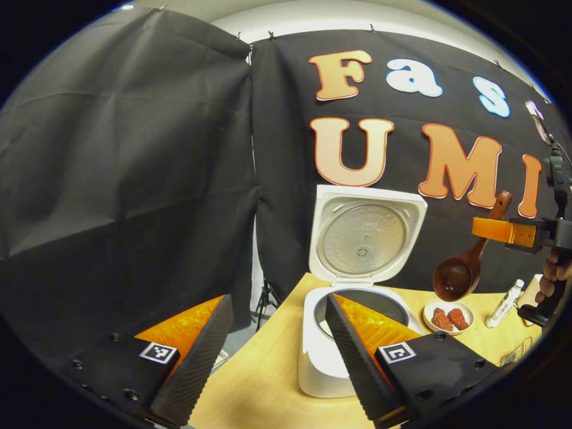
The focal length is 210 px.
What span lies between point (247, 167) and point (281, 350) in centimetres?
83.9

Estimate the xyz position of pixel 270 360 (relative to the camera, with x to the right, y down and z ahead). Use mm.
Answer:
(-30, 387, 362)

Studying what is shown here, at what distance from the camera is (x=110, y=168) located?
1.222 feet

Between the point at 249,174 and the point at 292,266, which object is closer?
the point at 249,174

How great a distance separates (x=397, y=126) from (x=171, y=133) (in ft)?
2.631

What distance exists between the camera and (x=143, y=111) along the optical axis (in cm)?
42.4

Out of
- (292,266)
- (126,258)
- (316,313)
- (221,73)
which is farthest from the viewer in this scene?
(292,266)

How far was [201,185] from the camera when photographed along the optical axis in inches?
27.21

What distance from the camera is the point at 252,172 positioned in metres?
0.965

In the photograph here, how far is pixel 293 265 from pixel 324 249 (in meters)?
0.659

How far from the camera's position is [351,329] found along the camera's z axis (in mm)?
93

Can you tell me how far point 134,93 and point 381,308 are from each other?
0.945 m

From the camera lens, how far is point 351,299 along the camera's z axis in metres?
0.433

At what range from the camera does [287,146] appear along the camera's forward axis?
89.8 centimetres

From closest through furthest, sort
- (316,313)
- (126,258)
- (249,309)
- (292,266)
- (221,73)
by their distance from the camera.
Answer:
(316,313) → (126,258) → (221,73) → (292,266) → (249,309)

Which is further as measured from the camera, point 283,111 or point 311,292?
point 283,111

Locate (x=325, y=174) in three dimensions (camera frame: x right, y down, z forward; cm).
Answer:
(16.6, -18.8, 83.1)

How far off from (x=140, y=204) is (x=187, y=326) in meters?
0.535

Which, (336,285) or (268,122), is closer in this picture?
(336,285)

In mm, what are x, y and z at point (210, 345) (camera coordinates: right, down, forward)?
(-42, 86, 89)

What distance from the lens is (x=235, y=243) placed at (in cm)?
90.8

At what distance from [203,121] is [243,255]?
719mm

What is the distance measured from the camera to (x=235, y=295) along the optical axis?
981 mm
